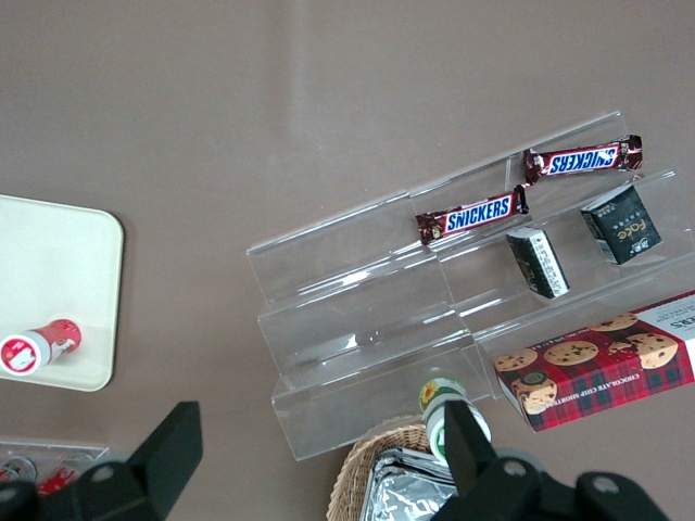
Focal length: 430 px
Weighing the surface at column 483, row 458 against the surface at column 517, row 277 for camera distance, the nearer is the surface at column 483, row 458.
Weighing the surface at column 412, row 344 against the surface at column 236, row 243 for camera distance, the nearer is the surface at column 412, row 344.
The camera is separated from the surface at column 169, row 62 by 553 mm.
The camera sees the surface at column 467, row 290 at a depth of 591 mm.
